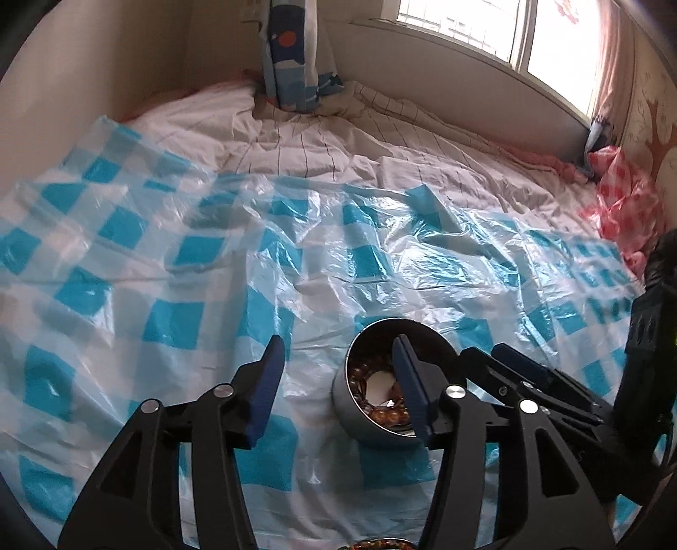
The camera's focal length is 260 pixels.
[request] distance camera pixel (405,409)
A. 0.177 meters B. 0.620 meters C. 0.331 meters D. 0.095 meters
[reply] A.
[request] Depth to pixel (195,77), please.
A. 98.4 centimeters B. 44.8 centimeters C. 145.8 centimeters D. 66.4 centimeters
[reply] D.
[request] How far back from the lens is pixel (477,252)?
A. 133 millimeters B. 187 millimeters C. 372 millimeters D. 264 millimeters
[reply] C.
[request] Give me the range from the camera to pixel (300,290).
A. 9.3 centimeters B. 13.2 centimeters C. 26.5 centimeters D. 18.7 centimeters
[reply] C.
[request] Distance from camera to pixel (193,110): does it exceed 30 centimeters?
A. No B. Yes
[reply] B.
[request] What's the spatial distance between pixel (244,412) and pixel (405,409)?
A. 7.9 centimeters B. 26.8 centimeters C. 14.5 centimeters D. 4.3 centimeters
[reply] C.
